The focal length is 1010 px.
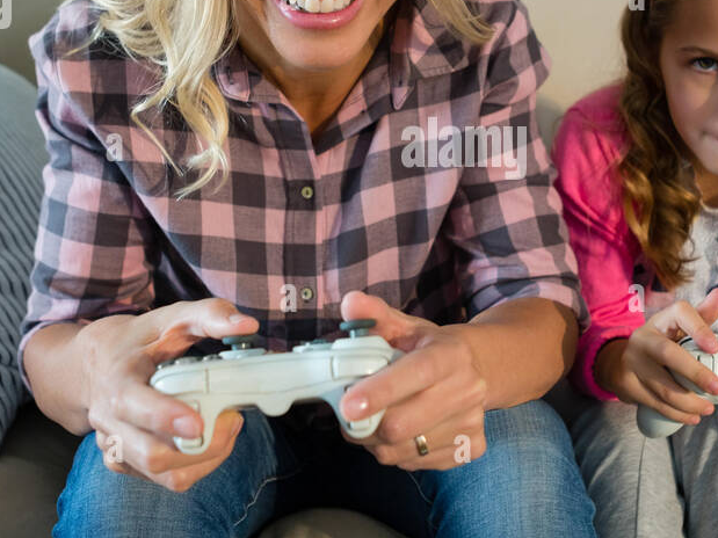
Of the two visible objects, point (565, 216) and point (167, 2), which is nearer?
point (167, 2)

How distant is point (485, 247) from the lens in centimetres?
103

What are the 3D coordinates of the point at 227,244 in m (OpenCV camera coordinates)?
(-0.12, -0.02, 0.98)

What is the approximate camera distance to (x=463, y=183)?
102 cm

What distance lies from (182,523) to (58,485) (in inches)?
9.4

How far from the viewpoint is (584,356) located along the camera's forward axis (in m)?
1.08

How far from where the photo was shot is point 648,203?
1089 mm

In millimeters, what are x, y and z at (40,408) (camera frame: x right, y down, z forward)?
(-310, 135, 1043)

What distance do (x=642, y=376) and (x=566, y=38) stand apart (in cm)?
62

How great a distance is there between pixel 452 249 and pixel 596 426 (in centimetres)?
24

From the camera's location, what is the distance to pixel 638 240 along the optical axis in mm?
1118

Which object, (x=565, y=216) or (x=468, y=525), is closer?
(x=468, y=525)

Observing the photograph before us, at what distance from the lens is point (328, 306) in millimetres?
1004

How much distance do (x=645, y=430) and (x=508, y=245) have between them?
0.74 feet

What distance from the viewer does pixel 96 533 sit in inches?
33.1

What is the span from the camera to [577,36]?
1390mm

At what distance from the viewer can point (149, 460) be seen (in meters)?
0.78

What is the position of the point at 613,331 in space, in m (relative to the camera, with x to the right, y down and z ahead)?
(0.27, 0.07, 1.07)

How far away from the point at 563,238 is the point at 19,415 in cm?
61

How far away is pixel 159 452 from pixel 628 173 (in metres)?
0.60
